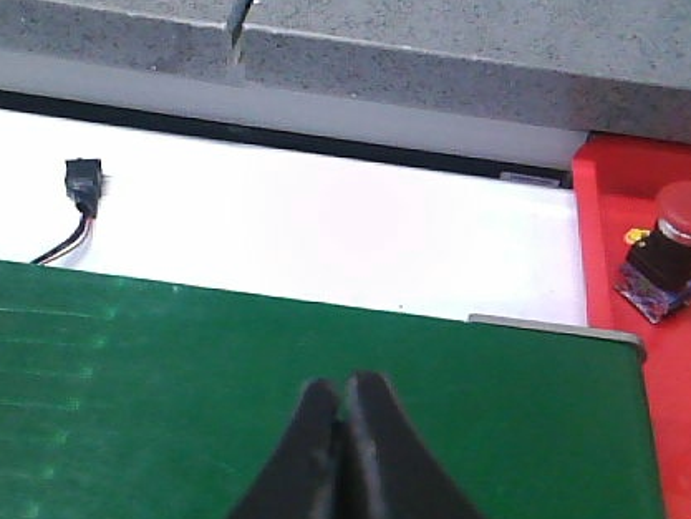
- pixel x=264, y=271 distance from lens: 47 cm
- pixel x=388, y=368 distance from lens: 34 cm
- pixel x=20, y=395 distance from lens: 32 cm
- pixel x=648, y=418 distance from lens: 34 cm
